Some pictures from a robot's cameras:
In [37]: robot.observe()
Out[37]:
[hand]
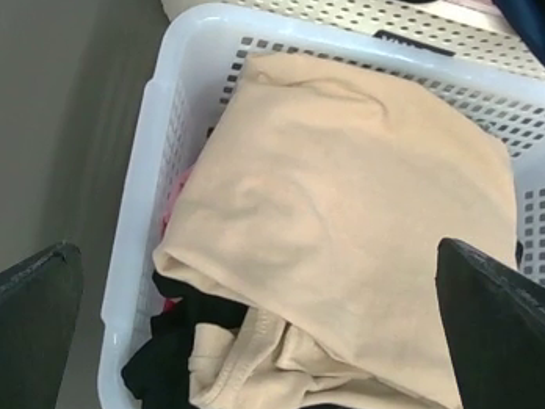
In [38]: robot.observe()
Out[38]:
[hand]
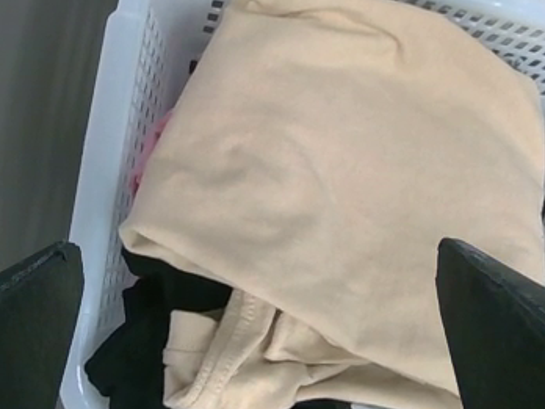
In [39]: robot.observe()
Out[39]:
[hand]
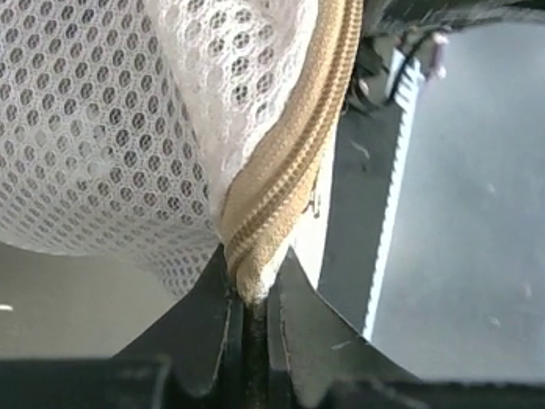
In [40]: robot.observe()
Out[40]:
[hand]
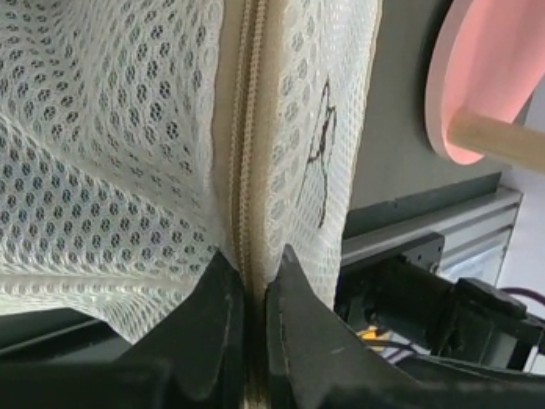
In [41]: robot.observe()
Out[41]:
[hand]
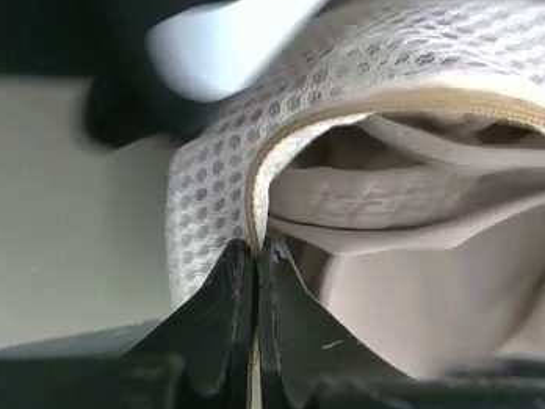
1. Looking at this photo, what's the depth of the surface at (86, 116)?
10 centimeters
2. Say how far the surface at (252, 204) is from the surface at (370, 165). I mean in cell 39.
41 centimeters
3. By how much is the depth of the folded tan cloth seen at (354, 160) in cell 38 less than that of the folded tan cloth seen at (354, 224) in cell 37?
6 centimeters
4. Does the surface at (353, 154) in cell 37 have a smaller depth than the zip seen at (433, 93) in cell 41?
no
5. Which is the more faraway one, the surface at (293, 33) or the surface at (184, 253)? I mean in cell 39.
the surface at (184, 253)
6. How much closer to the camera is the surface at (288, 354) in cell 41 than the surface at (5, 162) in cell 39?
5 centimeters
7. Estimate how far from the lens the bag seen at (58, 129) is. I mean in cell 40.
15 centimeters
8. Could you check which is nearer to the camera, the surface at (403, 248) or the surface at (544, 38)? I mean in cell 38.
the surface at (403, 248)
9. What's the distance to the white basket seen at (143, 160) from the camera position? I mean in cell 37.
35 centimeters
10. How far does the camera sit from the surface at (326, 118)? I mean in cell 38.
32 centimeters
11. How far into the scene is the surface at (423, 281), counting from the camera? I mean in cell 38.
32 centimeters
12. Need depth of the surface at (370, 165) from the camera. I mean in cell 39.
50 centimeters
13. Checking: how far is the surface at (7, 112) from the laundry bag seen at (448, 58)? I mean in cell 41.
14 centimeters
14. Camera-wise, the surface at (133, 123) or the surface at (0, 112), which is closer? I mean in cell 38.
the surface at (133, 123)
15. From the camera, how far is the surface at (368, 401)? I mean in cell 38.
30 centimeters
